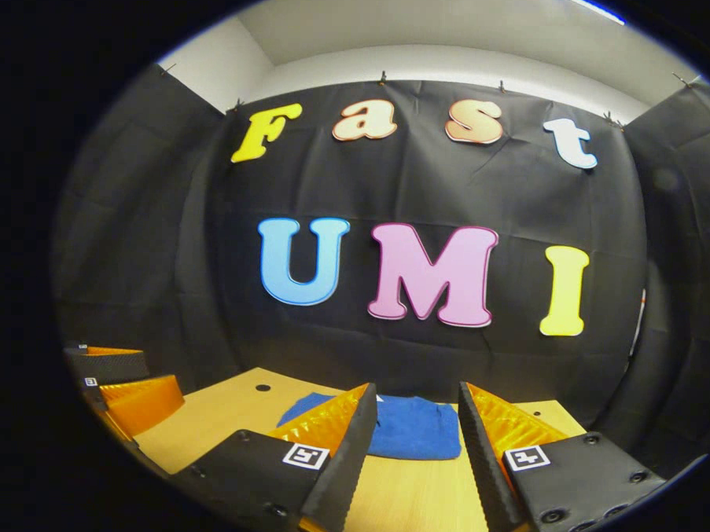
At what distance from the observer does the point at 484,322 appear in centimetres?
58.5

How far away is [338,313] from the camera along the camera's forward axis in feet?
2.419

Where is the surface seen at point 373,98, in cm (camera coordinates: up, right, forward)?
(75.3, 1.8, 79.3)

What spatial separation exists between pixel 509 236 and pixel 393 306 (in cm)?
39.4

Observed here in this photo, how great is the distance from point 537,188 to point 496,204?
0.157m

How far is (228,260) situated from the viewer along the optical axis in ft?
2.912

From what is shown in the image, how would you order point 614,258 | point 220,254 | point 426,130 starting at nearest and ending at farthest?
point 614,258 → point 426,130 → point 220,254

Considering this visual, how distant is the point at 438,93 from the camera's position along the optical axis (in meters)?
0.719

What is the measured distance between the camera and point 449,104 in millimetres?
702

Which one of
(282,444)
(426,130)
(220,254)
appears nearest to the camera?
(282,444)

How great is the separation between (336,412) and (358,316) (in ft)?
2.013

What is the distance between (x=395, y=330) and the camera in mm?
680

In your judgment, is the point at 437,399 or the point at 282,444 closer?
the point at 282,444

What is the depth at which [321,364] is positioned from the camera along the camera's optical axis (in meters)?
0.763

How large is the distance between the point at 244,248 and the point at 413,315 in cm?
64.1

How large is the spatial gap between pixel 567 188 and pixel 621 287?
40.5cm

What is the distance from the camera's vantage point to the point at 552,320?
517 millimetres

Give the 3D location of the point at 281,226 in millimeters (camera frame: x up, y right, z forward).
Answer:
(148, -250, 814)

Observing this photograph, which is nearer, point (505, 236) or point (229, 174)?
point (505, 236)

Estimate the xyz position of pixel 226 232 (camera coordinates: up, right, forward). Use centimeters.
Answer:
(15.3, -52.4, 90.6)

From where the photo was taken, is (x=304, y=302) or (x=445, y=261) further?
(x=304, y=302)

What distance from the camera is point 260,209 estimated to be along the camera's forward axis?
85.8cm

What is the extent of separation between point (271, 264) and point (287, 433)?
770mm
